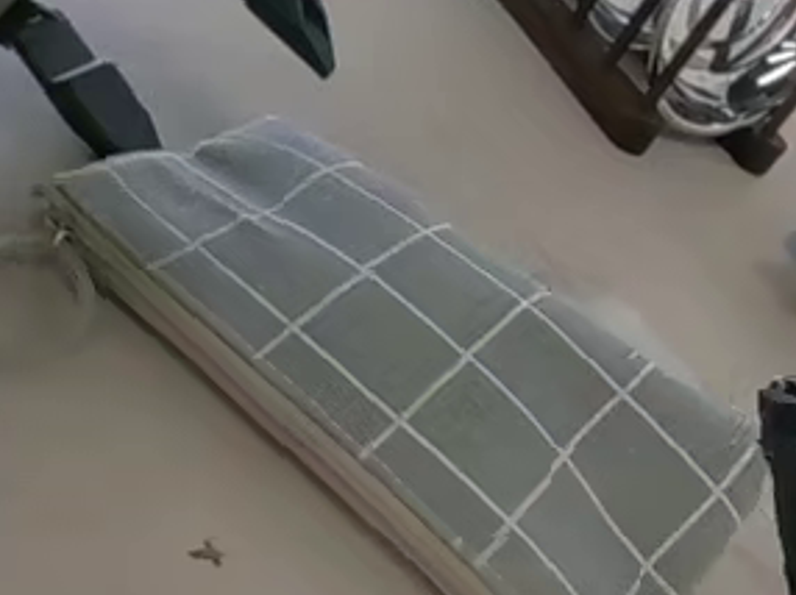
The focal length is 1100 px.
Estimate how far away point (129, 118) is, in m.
0.37
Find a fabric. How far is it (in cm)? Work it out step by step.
Position in the image: (571, 468)
Edges: (196, 151), (697, 584)
Apparent span = sqrt((697 - 196)^2 + (584 - 151)^2) = 662 px
True span ≈ 21.3 cm
Depth = focal length * true span / apparent span = 1100 * 21.3 / 662 = 35.4 cm
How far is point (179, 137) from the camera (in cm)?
39.7
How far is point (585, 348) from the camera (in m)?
0.35
